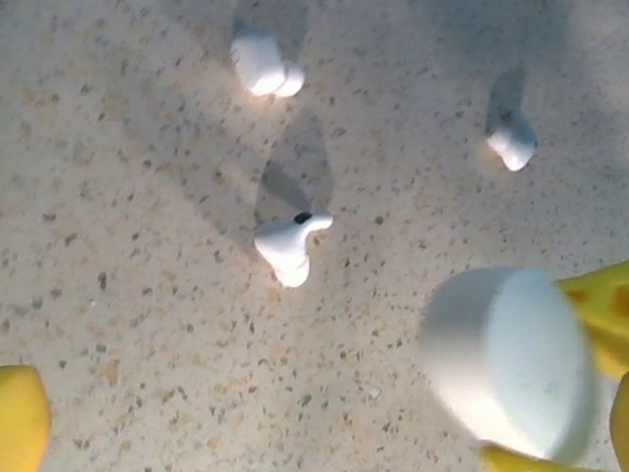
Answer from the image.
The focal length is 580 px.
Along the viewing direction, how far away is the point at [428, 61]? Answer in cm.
24.5

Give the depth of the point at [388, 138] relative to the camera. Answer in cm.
22.7

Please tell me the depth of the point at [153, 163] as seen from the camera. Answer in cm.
17.0

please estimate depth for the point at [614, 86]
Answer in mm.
343

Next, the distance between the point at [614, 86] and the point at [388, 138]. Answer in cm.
20.0

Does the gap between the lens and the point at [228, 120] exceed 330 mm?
No

